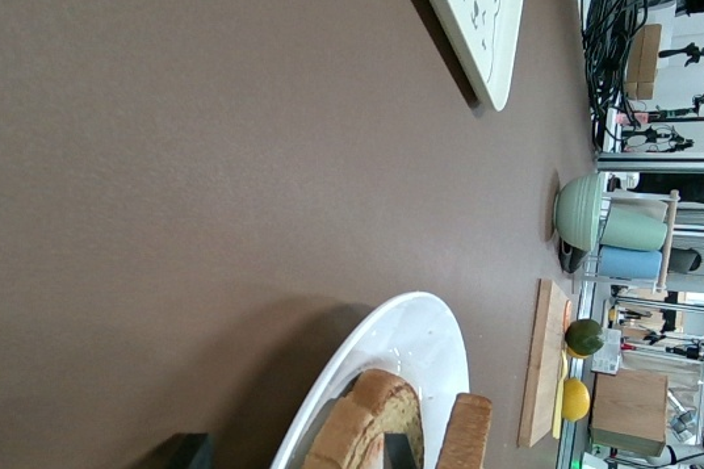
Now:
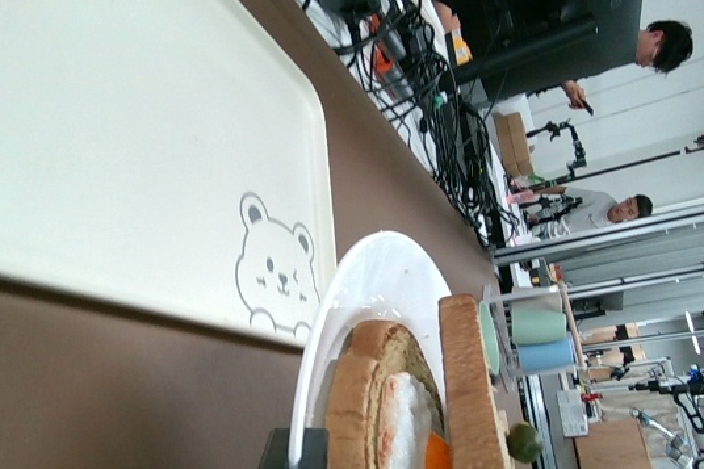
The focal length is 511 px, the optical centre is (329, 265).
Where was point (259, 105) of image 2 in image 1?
out of view
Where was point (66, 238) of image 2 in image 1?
out of view
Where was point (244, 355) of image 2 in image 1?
[435, 58]
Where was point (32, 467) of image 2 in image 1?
out of view
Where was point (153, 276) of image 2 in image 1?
out of view
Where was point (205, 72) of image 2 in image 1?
out of view
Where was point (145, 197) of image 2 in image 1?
out of view
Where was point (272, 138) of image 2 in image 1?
out of view
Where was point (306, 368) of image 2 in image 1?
moved
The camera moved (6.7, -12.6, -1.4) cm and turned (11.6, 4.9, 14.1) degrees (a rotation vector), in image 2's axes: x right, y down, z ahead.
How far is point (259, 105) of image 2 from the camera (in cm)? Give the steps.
Same point in image 1: out of view, so can't triangulate
Depth by eye: about 41.3 cm
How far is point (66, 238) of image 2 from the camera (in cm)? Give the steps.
Same point in image 1: out of view, so can't triangulate
Depth by eye: about 22.8 cm
